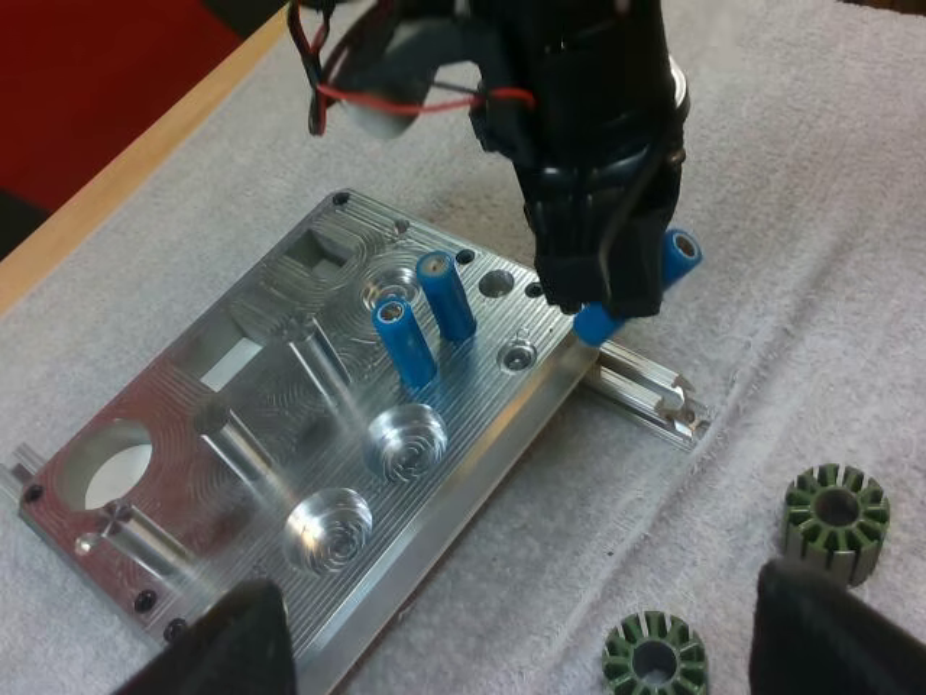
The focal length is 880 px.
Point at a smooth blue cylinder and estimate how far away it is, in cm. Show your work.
Pixel: (397, 326)
Opposite edges: (386, 350), (421, 333)
Size in the image = √((421 − 386)² + (350 − 333)²) = 39 px
True size ≈ 1.8 cm
Depth = focal length × true size ÷ size in the image = 880 × 1.8 ÷ 39 = 40.6 cm
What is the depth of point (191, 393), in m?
0.448
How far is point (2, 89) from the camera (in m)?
0.903
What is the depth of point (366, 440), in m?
0.408
